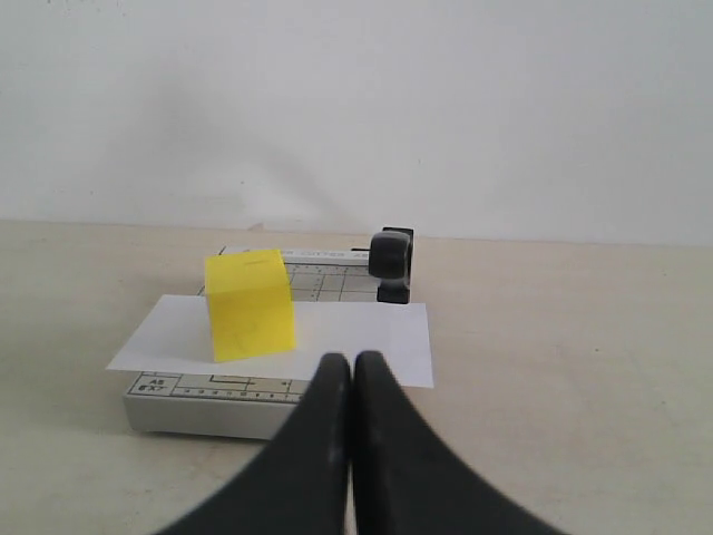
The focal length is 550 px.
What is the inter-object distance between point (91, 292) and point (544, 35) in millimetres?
548

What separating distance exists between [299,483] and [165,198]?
2.287ft

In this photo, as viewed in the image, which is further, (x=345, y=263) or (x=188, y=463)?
(x=345, y=263)

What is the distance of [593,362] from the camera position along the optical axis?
1.541ft

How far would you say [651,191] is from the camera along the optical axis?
2.075 ft

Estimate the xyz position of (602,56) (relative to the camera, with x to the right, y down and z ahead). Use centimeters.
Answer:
(25.6, -19.4, 57.5)

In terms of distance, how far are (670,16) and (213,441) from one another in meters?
0.576

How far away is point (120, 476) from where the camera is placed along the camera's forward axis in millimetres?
374

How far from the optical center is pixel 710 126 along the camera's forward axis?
59.3 cm

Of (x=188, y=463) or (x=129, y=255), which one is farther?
(x=129, y=255)

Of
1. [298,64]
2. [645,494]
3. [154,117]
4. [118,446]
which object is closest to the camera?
[645,494]

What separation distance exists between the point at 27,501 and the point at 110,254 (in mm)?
361

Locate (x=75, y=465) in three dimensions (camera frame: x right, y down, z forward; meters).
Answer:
(-0.194, 0.154, 0.384)

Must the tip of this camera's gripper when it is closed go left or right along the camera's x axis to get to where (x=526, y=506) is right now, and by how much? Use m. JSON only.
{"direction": "right", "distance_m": 0.108}

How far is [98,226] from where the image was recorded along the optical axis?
751mm

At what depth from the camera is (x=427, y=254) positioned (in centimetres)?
65.8

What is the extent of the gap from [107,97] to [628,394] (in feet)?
2.079

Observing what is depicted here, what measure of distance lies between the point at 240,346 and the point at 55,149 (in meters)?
0.458

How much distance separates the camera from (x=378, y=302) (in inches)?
19.31

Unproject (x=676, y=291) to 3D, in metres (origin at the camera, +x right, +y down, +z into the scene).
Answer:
(0.331, 0.049, 0.570)

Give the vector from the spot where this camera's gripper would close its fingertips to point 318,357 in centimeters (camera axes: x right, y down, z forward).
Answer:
(-2.8, 5.6, 30.3)

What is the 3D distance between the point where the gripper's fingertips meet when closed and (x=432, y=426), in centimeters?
31.1

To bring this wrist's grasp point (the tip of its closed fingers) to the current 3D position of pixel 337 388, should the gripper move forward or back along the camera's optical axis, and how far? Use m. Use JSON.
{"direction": "back", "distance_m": 0.022}

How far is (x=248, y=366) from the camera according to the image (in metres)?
0.414

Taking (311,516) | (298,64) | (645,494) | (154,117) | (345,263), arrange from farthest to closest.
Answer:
(154,117) → (298,64) → (345,263) → (645,494) → (311,516)

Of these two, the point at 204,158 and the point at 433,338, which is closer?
the point at 433,338

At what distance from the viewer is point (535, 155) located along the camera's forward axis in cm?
63.0
